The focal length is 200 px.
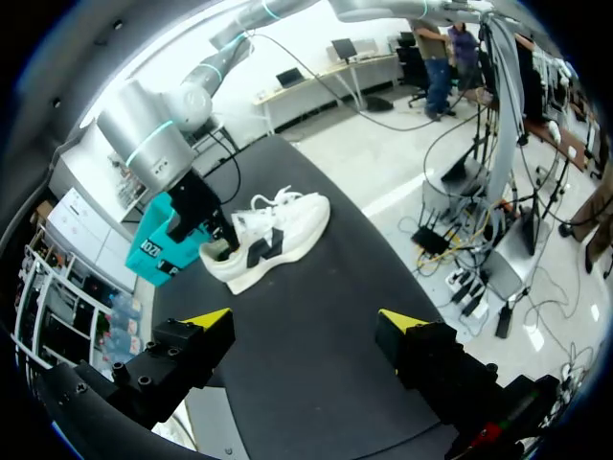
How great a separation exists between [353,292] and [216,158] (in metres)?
3.369

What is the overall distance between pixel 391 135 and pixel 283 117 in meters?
1.843

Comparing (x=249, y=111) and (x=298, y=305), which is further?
(x=249, y=111)

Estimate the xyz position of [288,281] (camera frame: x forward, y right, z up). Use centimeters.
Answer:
(38.5, -3.3, -8.9)

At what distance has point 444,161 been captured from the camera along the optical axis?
1.379m

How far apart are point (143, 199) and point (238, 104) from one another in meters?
2.403

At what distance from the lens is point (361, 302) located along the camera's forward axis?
30.5 centimetres

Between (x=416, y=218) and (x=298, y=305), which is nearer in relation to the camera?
(x=298, y=305)

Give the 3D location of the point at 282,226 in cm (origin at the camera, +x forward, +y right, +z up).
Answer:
(38.0, -4.4, 1.6)

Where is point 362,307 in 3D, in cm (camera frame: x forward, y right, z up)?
(30.0, 9.1, -11.5)

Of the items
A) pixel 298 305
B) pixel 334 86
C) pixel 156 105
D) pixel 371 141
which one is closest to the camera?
pixel 156 105

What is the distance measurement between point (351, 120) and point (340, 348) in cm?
288.7

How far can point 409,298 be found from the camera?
27.5 centimetres

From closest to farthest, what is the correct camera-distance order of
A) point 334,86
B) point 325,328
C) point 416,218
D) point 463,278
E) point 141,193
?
point 325,328, point 463,278, point 416,218, point 141,193, point 334,86

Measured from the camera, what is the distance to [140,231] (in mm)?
597

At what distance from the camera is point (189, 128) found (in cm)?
27.0

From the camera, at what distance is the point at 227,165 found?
944mm

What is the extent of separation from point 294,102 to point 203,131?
151.5cm

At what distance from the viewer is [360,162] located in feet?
5.872

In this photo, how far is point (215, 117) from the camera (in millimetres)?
2342

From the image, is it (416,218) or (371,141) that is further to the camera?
(371,141)

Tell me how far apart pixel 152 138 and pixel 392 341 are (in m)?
0.332

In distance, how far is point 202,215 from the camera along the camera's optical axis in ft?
0.973
